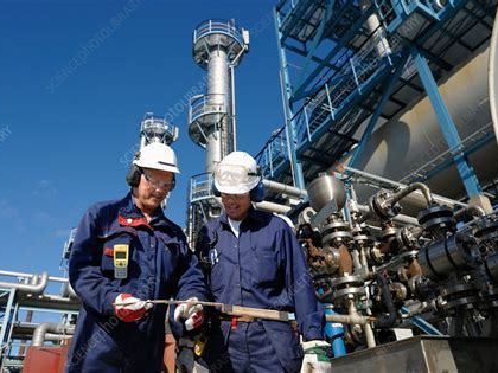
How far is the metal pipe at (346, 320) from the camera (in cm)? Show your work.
Edges: (325, 318), (372, 321)
True size: about 33.7 cm
Size in pixels = sqrt((372 - 325)^2 + (321 - 318)^2) = 47 px
Focal length: about 390 px
Depth = focal length * true size / size in pixels = 390 * 33.7 / 47 = 279.6 cm
